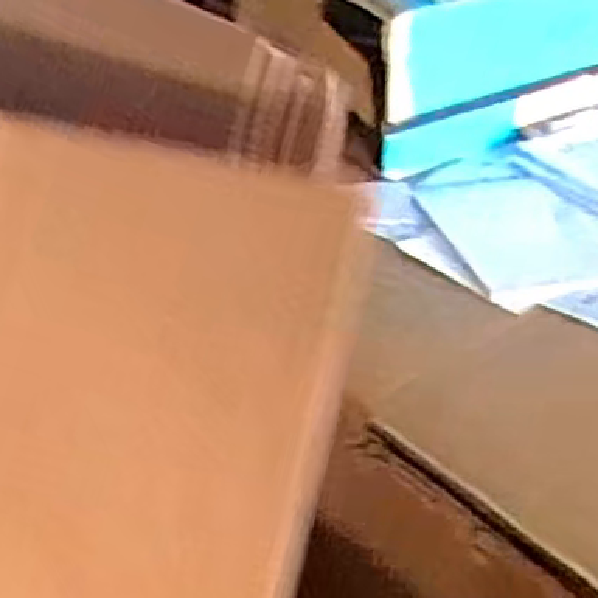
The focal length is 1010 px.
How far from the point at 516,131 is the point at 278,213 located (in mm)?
489

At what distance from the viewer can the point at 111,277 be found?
15.95 inches

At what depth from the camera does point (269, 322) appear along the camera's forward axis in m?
0.390

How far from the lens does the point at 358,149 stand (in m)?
0.749

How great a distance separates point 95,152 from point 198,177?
1.74 inches

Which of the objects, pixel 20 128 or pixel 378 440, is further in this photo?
pixel 378 440

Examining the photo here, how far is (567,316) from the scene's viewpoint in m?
0.611

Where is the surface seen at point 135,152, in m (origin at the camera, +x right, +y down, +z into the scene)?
(-0.062, -0.056, 0.395)

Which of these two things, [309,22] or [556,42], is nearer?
[309,22]

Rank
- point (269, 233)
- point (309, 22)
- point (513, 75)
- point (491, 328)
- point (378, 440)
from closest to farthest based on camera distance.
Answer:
point (269, 233), point (378, 440), point (491, 328), point (309, 22), point (513, 75)

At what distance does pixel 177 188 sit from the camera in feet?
1.281

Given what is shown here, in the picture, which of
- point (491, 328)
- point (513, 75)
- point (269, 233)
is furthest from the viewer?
point (513, 75)

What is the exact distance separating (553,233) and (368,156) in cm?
14.7

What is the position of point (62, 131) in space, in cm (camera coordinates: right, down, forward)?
(-9.4, -6.7, 41.3)

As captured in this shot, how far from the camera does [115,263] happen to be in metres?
0.404

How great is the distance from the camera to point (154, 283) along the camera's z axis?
401 millimetres

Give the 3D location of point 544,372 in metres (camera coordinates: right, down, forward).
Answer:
(0.139, 0.041, 0.569)

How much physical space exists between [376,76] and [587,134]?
0.216 metres

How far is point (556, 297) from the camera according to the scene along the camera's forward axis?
2.083 feet

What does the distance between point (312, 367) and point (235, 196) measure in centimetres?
7.1

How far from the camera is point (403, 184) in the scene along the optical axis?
74.8cm

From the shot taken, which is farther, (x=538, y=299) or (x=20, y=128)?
(x=538, y=299)

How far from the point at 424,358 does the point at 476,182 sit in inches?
9.55
